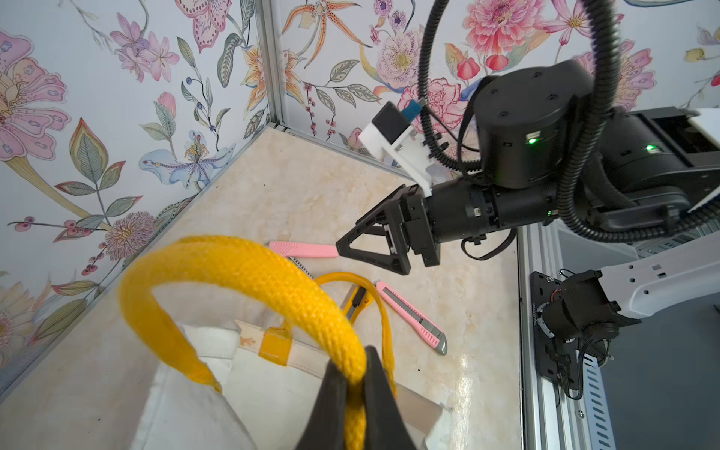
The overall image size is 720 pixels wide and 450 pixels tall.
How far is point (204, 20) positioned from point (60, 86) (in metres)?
0.26

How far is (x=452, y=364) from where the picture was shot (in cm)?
43.5

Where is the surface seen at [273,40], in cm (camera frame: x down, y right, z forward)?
(-40.8, -20.2, 61.6)

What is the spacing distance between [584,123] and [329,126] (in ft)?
2.17

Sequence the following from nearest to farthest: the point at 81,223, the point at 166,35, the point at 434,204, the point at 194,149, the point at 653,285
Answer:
1. the point at 434,204
2. the point at 653,285
3. the point at 81,223
4. the point at 166,35
5. the point at 194,149

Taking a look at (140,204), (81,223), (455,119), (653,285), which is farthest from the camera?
(455,119)

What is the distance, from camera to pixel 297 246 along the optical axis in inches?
20.27

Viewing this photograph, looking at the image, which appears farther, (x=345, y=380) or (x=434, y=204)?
(x=434, y=204)

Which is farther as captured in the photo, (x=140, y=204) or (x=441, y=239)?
(x=140, y=204)

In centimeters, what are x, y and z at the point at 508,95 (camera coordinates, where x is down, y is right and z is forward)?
(-7.9, 10.3, 17.2)

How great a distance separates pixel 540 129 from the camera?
15.5 centimetres

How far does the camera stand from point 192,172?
54.6 centimetres

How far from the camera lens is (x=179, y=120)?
47.7cm

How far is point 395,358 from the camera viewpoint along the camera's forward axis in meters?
0.43

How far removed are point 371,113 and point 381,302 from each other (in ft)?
1.49

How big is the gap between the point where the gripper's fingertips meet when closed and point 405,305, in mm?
404

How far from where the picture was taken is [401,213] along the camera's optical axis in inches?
9.35

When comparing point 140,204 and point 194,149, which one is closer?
point 140,204

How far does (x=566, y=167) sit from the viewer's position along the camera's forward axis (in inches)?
6.57

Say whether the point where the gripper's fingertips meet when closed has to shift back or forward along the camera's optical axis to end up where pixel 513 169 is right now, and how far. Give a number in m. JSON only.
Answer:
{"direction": "forward", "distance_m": 0.082}

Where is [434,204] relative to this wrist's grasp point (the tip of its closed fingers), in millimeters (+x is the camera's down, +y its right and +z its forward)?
(-64, 73, 144)

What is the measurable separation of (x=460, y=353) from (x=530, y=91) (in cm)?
41.8

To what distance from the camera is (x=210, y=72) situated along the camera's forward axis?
50.8 cm

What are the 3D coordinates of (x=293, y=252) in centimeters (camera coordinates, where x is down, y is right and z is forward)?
(6.1, -12.6, 50.1)

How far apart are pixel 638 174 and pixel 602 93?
6.9 cm

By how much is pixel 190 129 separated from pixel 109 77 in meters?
0.15

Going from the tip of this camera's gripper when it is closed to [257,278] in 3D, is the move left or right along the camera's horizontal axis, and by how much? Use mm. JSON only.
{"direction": "left", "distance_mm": 25}
